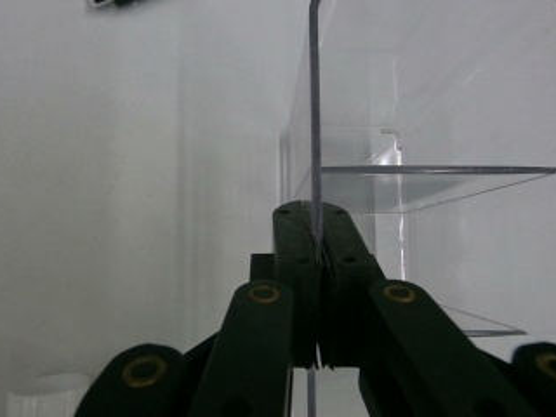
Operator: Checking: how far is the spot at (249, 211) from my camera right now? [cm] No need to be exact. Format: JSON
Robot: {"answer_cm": 18}
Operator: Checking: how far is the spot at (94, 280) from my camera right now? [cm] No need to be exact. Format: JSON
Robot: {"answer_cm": 15}
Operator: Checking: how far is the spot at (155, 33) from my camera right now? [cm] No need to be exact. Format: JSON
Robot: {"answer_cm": 17}
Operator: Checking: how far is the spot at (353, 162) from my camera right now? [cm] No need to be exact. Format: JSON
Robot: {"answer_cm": 20}
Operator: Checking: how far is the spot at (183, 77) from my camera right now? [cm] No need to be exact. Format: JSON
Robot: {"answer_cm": 18}
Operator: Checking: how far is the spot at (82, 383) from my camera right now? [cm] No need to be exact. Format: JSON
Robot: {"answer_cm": 15}
